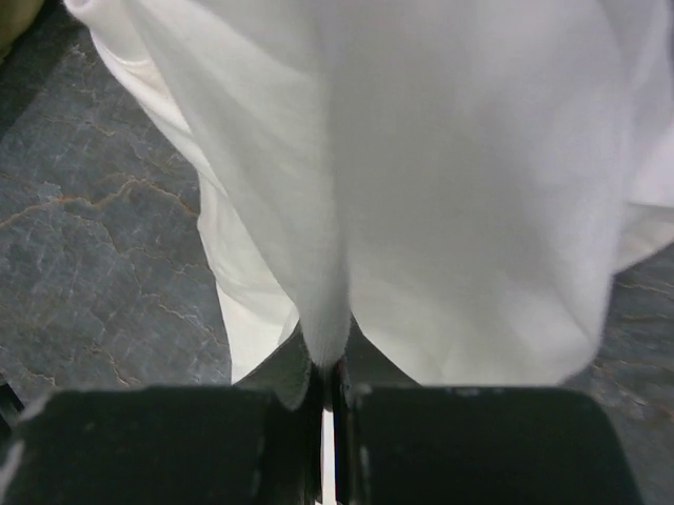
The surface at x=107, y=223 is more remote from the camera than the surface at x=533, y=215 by four inches.
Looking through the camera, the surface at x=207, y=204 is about eleven inches away.
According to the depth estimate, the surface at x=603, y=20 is eight inches from the camera.
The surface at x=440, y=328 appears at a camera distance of nine inches.
